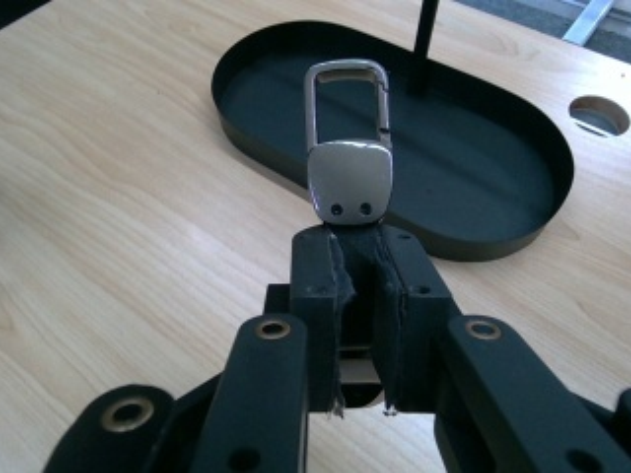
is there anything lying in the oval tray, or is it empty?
it looks empty, apart from the upright post at its back edge.
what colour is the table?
it's a light, pale wood colour.
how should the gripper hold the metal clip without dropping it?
keep a firm, steady grip on its solid end, since the smooth metal could slip.
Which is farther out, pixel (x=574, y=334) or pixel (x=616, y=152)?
Pixel (x=616, y=152).
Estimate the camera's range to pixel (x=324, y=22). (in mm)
390 mm.
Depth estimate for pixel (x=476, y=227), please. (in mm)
311 mm.
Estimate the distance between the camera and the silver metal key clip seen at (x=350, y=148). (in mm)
112 mm.
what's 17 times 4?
it's 68
